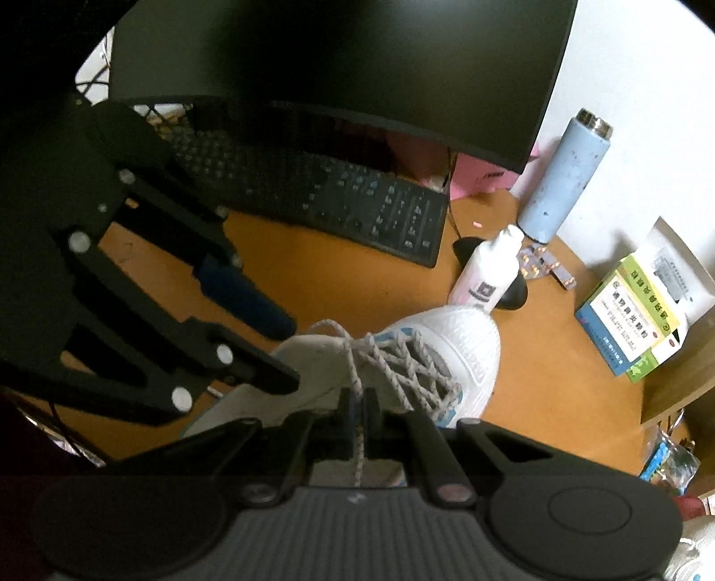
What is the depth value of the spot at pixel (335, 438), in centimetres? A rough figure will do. 10
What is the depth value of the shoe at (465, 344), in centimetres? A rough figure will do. 23
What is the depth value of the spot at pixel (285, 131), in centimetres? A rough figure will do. 45
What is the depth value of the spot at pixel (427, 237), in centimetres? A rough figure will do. 36
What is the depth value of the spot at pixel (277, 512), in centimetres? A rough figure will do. 5
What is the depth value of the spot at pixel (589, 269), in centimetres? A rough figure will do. 44
